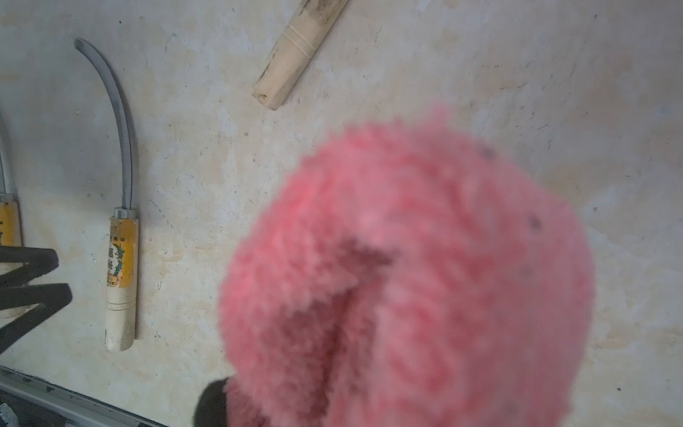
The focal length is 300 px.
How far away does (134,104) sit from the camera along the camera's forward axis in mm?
289

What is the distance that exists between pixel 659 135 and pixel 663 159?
0.49 inches

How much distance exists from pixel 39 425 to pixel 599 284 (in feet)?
1.975

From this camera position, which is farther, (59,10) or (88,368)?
(88,368)

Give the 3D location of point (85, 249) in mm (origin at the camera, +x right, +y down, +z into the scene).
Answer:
(-278, 38, 344)

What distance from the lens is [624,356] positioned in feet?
0.546

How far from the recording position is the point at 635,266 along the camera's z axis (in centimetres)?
16.0

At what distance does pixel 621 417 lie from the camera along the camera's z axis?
17.0 centimetres

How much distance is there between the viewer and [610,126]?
0.158 metres

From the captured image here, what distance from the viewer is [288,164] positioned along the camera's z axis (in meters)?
0.238

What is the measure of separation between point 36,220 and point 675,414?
0.595 meters

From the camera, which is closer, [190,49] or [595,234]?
[595,234]

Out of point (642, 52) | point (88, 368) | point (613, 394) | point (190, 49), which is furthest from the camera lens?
point (88, 368)

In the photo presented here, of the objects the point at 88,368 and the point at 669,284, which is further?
the point at 88,368

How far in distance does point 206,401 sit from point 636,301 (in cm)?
22.4

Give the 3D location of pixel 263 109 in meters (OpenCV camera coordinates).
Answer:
(-0.061, -0.075, 0.240)

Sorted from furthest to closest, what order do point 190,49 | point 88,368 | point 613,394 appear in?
1. point 88,368
2. point 190,49
3. point 613,394

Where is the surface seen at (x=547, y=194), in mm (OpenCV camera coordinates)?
(123, -10, 170)

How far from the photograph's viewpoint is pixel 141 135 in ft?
0.952

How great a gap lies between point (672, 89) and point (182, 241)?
362 mm

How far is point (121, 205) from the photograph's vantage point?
0.313m

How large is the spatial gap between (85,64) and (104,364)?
30.3 centimetres

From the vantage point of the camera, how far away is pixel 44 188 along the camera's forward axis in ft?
1.155
